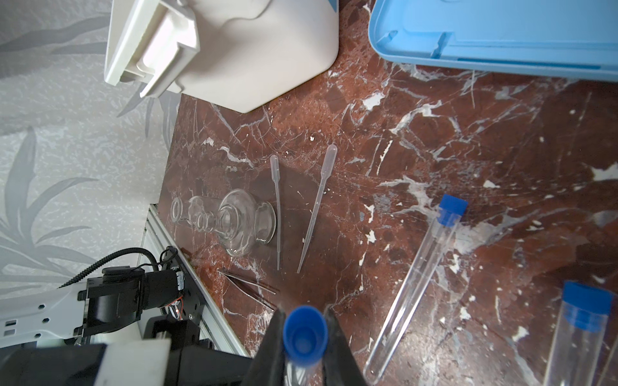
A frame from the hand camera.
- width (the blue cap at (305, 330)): 15 millimetres
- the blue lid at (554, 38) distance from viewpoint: 135 millimetres
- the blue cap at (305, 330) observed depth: 79 millimetres
